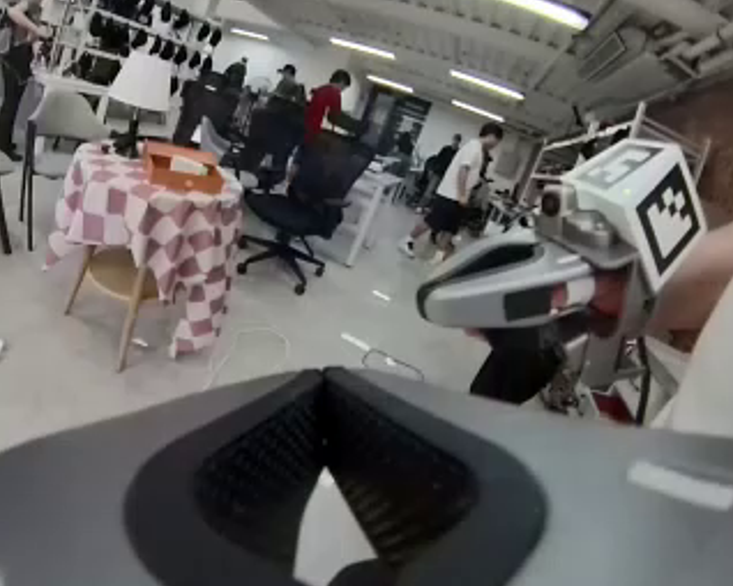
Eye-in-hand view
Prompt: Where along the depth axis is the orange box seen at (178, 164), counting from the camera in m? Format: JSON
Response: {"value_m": 0.95}

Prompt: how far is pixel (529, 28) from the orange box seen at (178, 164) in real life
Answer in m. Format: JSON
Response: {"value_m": 4.02}

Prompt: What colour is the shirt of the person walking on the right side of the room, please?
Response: White

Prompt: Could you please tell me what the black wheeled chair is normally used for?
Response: It is normally used for sitting on, such as when working at a desk.

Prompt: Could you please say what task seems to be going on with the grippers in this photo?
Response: The grippers are being held or moved about in a busy workspace, but they don't appear to be grasping anything, so the exact task isn't clear.

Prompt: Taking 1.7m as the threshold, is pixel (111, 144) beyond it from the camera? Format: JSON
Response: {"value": false}

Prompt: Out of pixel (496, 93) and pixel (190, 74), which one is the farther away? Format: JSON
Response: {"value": "pixel (496, 93)"}

